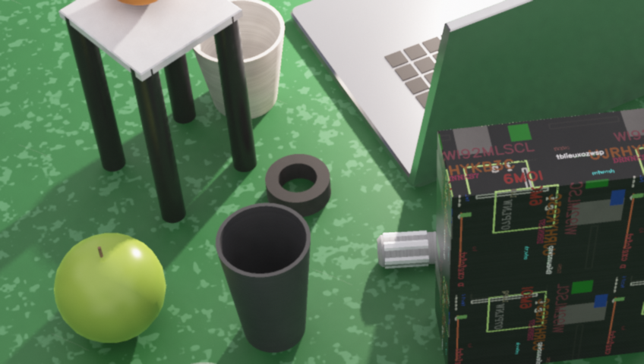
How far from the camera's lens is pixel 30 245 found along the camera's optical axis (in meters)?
1.146

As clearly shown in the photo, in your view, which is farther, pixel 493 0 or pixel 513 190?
pixel 493 0

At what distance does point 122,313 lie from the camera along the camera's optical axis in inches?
40.51

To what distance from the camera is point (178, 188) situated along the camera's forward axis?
3.704ft

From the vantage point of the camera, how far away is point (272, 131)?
3.992 ft

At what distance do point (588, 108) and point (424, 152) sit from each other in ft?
0.559

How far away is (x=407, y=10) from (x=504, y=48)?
11.11 inches

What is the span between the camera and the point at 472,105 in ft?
3.541

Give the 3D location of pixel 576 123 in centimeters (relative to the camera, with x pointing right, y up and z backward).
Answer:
(16.8, 3.9, -92.7)

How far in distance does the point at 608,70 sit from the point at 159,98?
367mm

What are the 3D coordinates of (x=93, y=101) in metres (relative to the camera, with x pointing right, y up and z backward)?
(-0.184, 0.065, -1.131)

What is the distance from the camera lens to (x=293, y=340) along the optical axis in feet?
3.475

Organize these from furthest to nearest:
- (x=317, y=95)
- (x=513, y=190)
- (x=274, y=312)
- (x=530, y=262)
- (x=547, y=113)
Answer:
(x=317, y=95) → (x=547, y=113) → (x=274, y=312) → (x=530, y=262) → (x=513, y=190)

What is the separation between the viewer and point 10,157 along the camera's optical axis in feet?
3.979

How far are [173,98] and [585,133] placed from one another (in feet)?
1.367

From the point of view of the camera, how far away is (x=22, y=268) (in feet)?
3.709

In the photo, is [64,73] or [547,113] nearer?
[547,113]
